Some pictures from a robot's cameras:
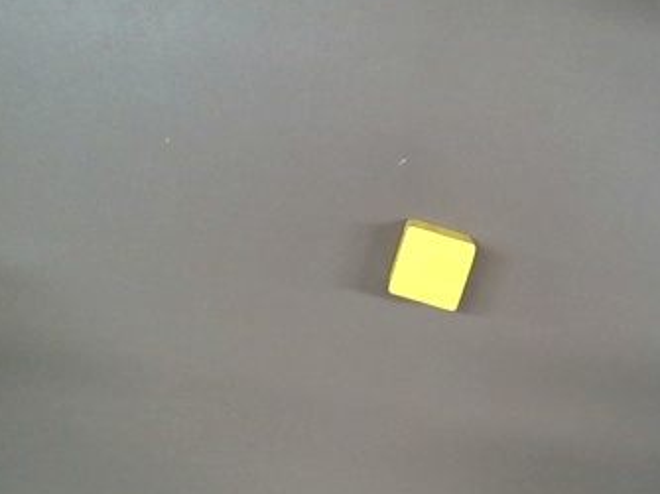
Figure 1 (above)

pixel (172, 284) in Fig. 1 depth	59.2 centimetres
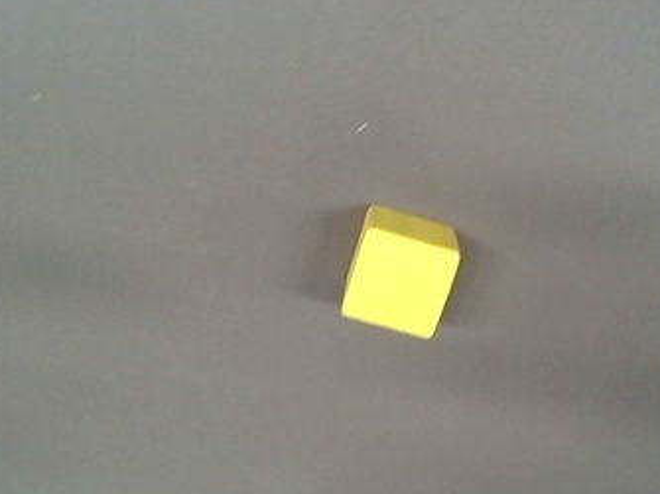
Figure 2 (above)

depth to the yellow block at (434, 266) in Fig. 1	52.3 centimetres
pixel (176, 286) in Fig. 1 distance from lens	59.2 centimetres
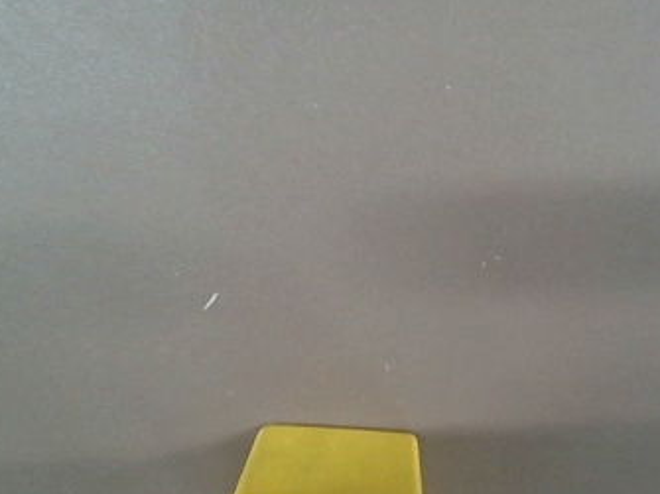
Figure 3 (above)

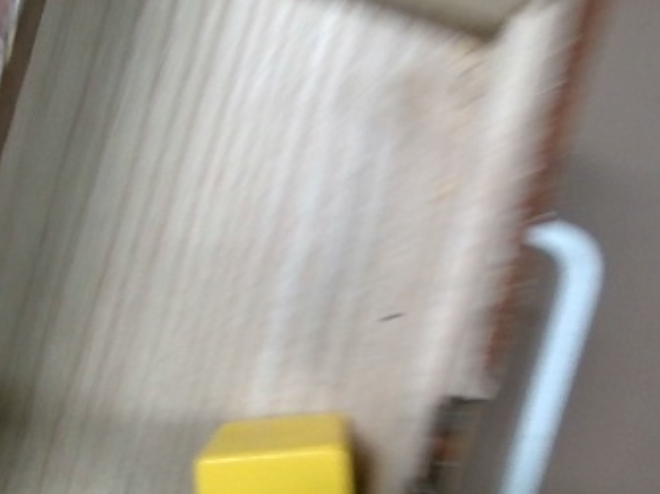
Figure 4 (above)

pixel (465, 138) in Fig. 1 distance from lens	55.4 centimetres
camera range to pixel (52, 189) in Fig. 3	22.8 centimetres
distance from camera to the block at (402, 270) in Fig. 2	38.4 centimetres
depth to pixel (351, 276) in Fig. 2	39.2 centimetres
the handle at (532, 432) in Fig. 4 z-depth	28.3 centimetres
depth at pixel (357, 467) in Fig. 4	27.7 centimetres
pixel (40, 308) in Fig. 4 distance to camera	29.1 centimetres
